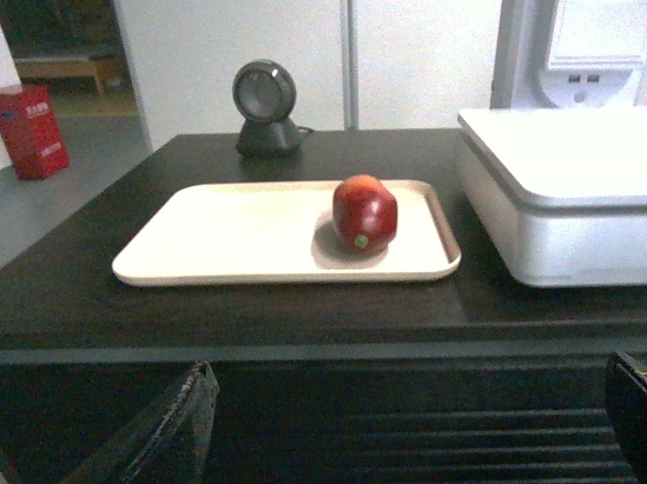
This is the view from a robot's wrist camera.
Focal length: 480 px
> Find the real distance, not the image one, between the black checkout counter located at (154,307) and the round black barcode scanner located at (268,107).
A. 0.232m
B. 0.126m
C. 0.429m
C
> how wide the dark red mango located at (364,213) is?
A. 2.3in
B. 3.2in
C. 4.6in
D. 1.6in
A
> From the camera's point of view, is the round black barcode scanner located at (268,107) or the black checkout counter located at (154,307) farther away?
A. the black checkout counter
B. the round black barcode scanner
B
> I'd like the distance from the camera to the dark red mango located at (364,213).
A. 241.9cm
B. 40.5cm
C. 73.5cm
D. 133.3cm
B
